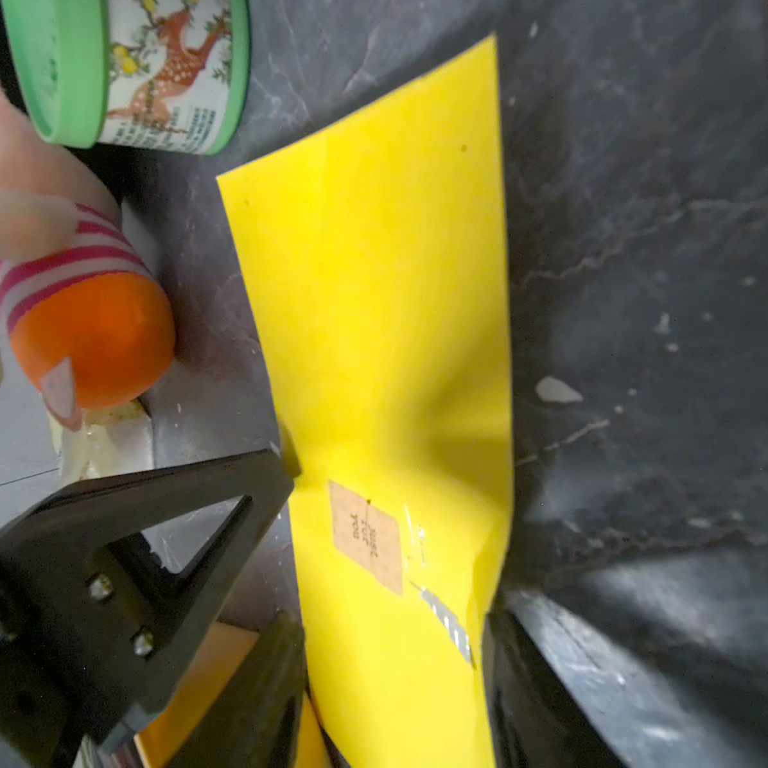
Query: Is the green-lidded jar on the gripper's right or left side?
Result: Looks like left.
Query: In the wrist camera image, does the gripper need to move up or down to point straight at the green-lidded jar?
Result: Move the hand up.
Query: Project the fingertip-to-green-lidded jar vector onto the approach axis: how long is it (cm)?
Result: 8.0 centimetres more.
